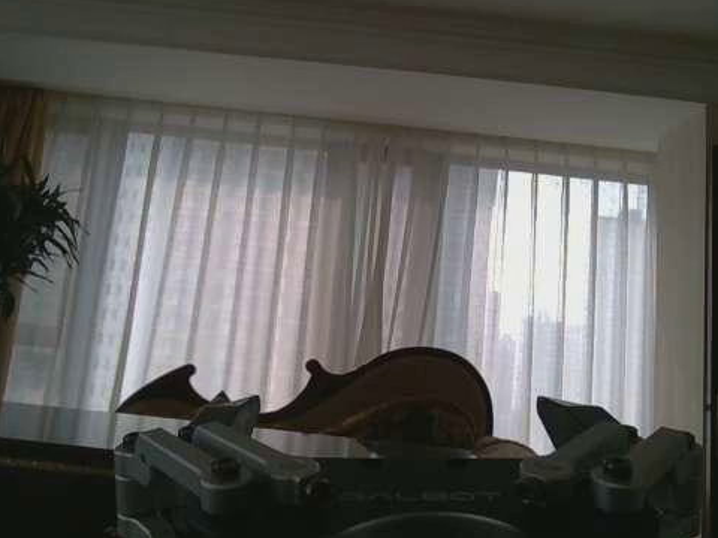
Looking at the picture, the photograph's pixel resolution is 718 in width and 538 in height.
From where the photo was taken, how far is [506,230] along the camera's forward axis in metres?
3.294

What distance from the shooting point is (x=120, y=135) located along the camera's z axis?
335.1 centimetres

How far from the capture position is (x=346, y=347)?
10.430 feet

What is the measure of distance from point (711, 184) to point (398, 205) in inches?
61.77

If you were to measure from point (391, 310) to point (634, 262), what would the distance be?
1.413m

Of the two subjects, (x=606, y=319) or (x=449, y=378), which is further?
(x=606, y=319)

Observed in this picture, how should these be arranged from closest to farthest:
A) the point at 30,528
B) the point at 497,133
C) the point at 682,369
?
1. the point at 30,528
2. the point at 682,369
3. the point at 497,133

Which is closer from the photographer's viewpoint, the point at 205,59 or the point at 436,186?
the point at 205,59

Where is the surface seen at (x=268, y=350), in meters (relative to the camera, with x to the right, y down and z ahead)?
(-0.485, 0.441, 3.169)

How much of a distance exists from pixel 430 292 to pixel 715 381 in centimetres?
147.0

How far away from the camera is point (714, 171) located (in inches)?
89.41

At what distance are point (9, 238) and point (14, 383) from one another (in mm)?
1064

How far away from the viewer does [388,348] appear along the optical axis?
316.9 centimetres

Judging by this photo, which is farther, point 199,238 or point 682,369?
point 199,238

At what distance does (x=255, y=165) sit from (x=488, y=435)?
1.928 m

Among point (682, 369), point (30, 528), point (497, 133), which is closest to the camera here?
point (30, 528)

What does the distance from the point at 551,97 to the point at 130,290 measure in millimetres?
2359

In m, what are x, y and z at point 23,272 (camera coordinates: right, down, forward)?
(-1.506, 0.017, 2.642)

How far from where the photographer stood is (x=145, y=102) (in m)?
3.377

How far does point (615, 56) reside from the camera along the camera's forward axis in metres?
2.455

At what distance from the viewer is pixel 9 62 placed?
9.312ft

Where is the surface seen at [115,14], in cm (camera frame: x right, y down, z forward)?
(-103.0, -108.4, 249.4)

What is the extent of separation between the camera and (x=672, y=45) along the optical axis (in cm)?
243.8
